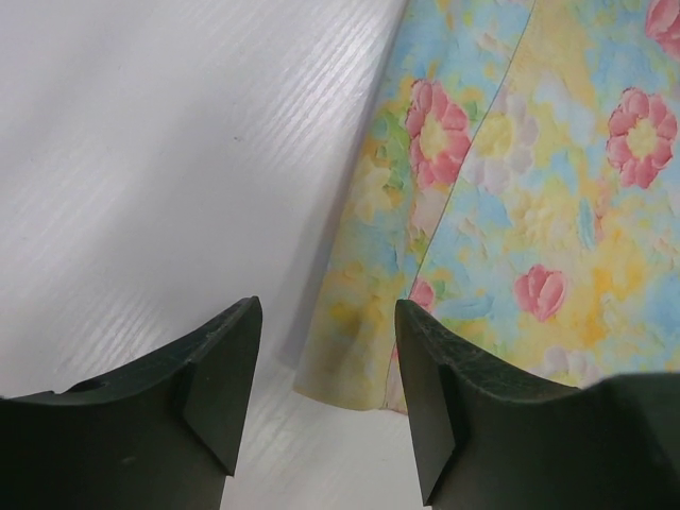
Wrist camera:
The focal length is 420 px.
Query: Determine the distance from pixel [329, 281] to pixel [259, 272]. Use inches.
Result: As the crow flies, pixel [329, 281] to pixel [259, 272] is 1.2 inches.
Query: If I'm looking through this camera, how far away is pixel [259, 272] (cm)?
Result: Measured from the camera, pixel [259, 272] is 17.8 centimetres away.
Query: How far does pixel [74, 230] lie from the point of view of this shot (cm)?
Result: Seen from the camera, pixel [74, 230] lies at a depth of 15.6 centimetres.
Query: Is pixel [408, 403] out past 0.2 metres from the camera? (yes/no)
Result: No
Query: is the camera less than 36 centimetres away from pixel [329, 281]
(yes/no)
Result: Yes
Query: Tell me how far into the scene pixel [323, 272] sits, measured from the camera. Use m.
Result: The camera sees pixel [323, 272] at a depth of 0.187 metres.
